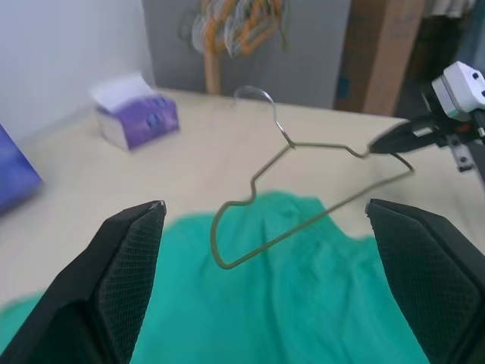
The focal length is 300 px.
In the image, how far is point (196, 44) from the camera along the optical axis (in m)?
0.611

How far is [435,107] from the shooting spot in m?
0.316

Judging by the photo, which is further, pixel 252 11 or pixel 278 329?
pixel 252 11

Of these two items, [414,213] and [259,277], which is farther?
[259,277]

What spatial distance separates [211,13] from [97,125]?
13.05 inches

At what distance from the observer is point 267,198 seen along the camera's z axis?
0.381 meters

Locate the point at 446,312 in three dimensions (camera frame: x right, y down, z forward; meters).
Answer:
(0.045, 0.028, 0.066)

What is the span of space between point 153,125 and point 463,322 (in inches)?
22.00

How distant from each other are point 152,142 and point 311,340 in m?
0.443

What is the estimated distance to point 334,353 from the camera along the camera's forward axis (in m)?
0.230

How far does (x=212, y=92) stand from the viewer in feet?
2.540

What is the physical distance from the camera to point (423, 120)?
1.083 feet

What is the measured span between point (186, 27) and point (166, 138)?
0.242 m

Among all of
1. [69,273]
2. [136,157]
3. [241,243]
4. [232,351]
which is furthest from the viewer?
[136,157]

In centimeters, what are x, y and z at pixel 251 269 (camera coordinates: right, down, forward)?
(1.0, 8.4, 29.9)

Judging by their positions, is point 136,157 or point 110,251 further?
point 136,157

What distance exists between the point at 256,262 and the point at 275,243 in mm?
33

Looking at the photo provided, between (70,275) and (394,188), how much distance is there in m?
0.434

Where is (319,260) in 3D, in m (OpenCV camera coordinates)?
(0.079, 0.078, 0.304)

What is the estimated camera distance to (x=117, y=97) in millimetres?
547

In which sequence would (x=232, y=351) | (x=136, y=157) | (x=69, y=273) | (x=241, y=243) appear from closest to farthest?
(x=69, y=273) → (x=232, y=351) → (x=241, y=243) → (x=136, y=157)

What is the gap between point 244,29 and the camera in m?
0.609

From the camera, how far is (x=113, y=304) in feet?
0.214
